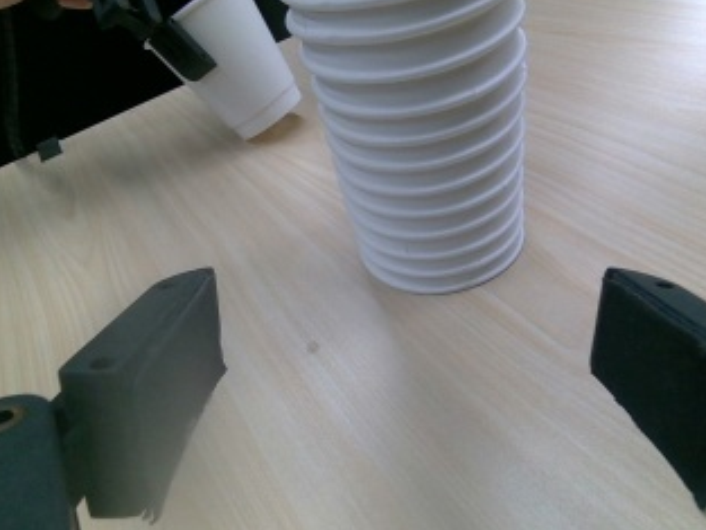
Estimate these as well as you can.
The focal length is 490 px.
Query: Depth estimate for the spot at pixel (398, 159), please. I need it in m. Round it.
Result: 0.19 m
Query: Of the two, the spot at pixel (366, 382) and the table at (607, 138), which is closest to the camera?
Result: the spot at pixel (366, 382)
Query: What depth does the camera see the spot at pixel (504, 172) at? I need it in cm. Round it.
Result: 20 cm
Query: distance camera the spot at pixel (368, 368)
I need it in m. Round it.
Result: 0.21 m
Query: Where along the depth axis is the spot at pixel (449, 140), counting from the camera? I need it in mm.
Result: 181 mm
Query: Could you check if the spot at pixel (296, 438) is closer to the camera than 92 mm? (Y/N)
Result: N
